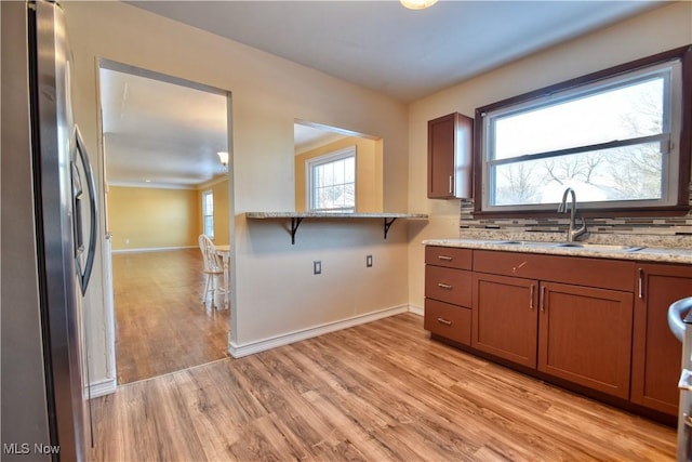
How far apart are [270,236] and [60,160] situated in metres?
1.77

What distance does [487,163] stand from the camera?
284cm

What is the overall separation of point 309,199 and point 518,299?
368 centimetres

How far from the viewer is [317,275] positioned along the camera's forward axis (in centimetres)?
284

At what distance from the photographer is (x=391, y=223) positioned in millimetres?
3383

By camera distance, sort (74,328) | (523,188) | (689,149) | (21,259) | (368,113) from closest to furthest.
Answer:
1. (21,259)
2. (74,328)
3. (689,149)
4. (523,188)
5. (368,113)

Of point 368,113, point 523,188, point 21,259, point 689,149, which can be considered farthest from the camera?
point 368,113

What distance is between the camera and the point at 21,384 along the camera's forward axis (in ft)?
2.41

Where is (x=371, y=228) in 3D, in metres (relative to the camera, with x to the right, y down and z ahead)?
(0.26, -0.02, 3.22)

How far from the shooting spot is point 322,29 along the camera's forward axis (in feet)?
7.03

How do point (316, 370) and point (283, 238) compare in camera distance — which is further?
point (283, 238)

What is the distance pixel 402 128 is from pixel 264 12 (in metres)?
1.92

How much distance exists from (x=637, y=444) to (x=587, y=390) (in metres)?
0.39

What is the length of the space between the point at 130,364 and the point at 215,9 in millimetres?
2491

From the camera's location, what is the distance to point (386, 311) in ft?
11.1

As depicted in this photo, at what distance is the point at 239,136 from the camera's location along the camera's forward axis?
2346mm

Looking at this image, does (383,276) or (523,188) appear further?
(383,276)

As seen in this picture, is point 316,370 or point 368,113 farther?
point 368,113

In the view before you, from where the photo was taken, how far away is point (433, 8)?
1.92m

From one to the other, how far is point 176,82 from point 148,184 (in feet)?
32.4

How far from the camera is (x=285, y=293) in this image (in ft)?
8.66

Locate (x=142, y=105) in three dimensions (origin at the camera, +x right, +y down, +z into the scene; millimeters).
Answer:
(-2226, -1370, 3381)

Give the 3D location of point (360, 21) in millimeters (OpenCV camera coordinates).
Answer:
(96, -1385, 2045)
